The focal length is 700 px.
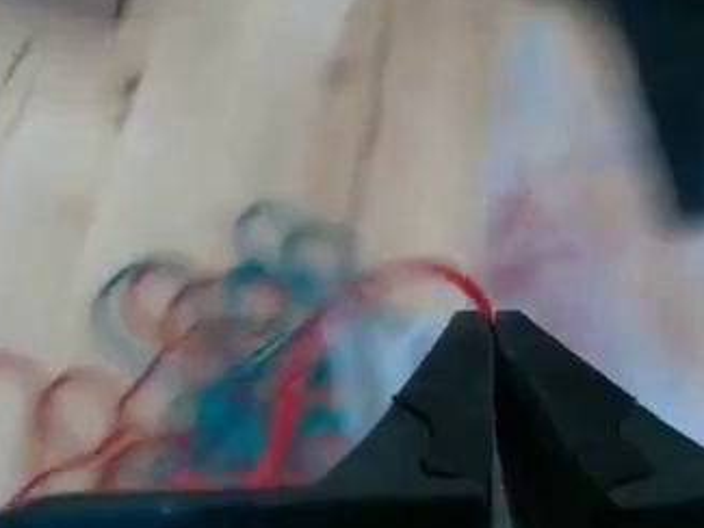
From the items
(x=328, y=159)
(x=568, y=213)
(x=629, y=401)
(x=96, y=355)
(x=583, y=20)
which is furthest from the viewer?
(x=583, y=20)

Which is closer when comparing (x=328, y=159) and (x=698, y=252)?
(x=328, y=159)

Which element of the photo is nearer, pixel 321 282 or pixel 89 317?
pixel 89 317

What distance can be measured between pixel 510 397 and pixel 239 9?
372 mm

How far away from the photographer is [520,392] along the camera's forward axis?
0.268 ft

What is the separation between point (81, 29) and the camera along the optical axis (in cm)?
36.9

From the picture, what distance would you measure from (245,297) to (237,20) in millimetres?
168

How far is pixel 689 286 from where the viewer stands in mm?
447

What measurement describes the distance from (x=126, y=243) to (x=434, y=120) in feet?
0.641

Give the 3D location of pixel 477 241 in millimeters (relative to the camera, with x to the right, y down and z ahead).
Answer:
(73, -13, 402)

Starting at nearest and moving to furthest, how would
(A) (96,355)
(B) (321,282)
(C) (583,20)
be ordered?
(A) (96,355), (B) (321,282), (C) (583,20)

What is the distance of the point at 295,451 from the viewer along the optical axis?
31.5 cm

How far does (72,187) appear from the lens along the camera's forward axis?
1.103 feet

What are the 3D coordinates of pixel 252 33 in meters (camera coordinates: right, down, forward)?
(-0.056, -0.132, 0.406)

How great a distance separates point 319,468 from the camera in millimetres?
315

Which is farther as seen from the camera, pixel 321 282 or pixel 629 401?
pixel 321 282

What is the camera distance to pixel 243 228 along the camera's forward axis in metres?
0.356

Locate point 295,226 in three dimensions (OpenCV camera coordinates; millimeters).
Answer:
(-28, -20, 366)

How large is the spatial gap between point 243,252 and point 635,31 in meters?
0.231

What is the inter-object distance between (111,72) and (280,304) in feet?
0.481

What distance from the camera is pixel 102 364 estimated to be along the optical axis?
1.017ft

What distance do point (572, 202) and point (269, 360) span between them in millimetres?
227

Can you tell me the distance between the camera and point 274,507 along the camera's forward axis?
3.7cm
